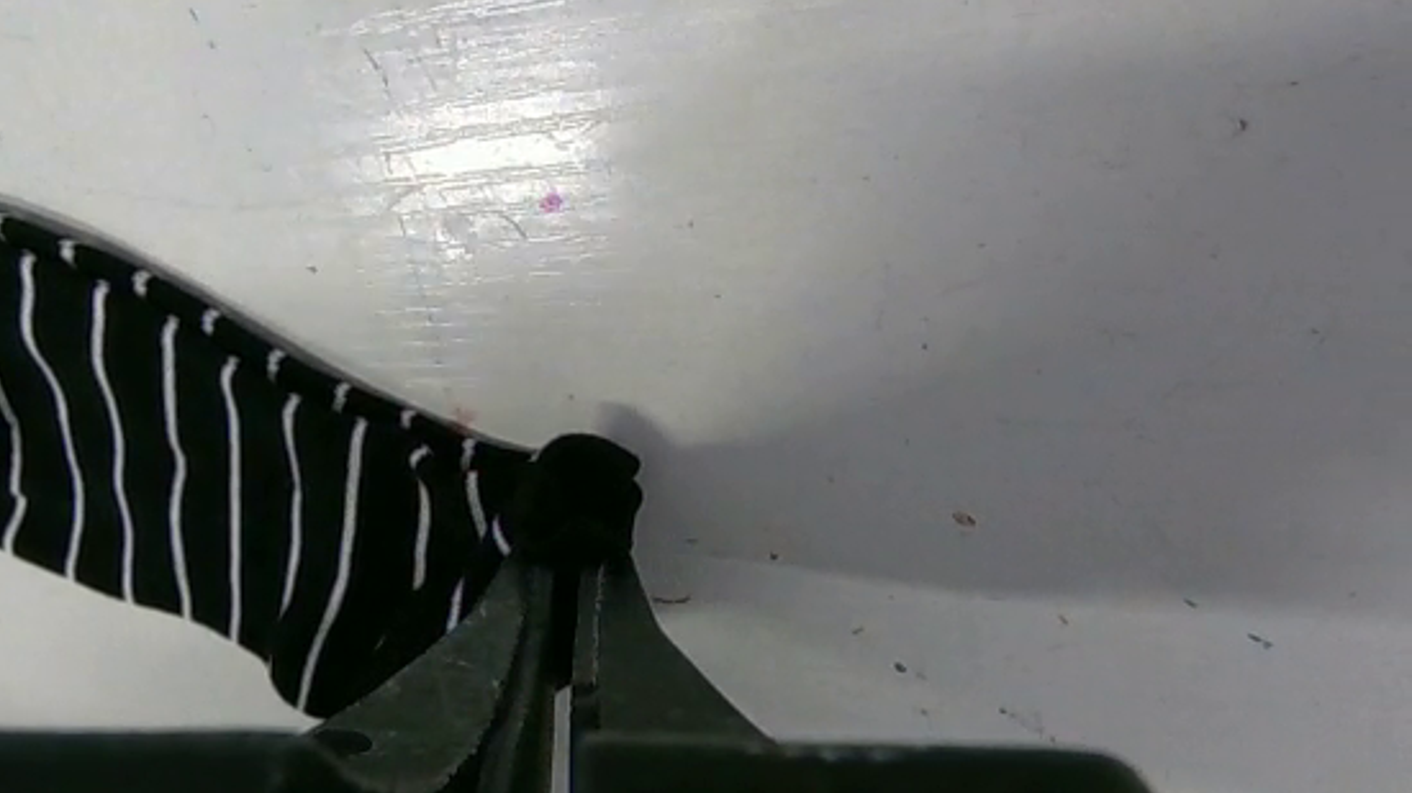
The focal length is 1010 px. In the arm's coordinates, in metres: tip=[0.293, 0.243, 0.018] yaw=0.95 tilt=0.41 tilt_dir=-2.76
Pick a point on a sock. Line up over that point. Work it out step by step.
Sock: pixel (52, 399)
Going straight down, the gripper lands at: (595, 523)
Offset right in the image ≈ -0.098 m
Offset up in the image ≈ 0.005 m
Image right, in the arm's axes = (cos(yaw), sin(yaw)) = (cos(0.95), sin(0.95)) = (0.582, 0.813)
Image up, in the arm's axes = (-sin(yaw), cos(yaw)) = (-0.813, 0.582)
Move = offset right * image right + offset up * image up = -0.098 * (0.582, 0.813) + 0.005 * (-0.813, 0.582) = (-0.061, -0.077) m
Target = tip + move = (0.293, 0.243) + (-0.061, -0.077) = (0.232, 0.166) m
Length of the move = sqrt((-0.061)^2 + (-0.077)^2) = 0.098 m
Already lined up (within 0.02 m)? 0.098 >= 0.02, so no
